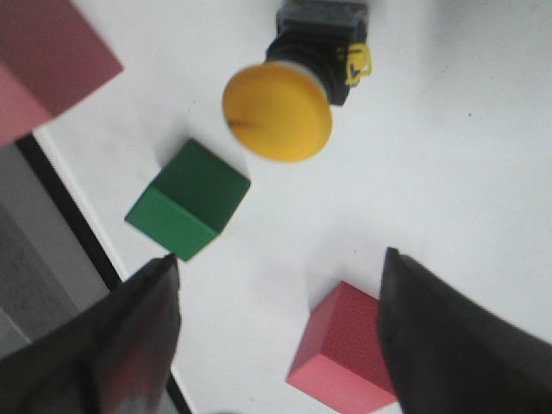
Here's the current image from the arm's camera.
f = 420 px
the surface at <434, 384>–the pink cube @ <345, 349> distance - 19 cm
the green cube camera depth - 23 cm
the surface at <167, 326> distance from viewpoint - 11 cm
